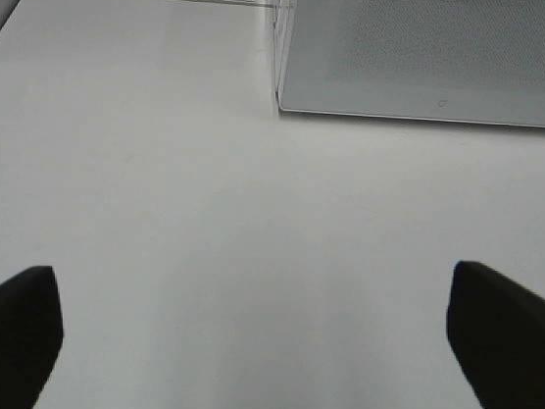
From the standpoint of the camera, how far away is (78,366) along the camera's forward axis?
1.116 ft

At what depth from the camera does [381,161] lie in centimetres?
48.3

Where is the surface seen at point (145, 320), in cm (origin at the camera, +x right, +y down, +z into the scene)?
(-9.5, 8.6, 36.5)

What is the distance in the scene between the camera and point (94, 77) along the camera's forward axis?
1.749 feet

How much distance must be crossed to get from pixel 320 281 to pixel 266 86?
0.819ft

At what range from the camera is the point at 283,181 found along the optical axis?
0.458 meters

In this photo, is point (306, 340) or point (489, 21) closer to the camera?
point (306, 340)

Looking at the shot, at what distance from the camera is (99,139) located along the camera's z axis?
0.475 m

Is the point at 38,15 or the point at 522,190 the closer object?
the point at 522,190

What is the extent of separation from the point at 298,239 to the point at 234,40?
0.303m

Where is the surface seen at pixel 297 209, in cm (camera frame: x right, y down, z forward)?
(2.3, 0.4, 43.9)

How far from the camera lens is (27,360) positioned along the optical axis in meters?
0.105

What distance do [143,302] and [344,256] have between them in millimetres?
166

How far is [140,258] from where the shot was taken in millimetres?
397

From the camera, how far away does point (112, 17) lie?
0.609 meters

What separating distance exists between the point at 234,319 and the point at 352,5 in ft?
0.908

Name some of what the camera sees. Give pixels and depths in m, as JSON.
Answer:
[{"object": "white bench", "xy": [192, 206], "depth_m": 0.433}]

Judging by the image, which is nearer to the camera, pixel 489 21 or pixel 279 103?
pixel 489 21
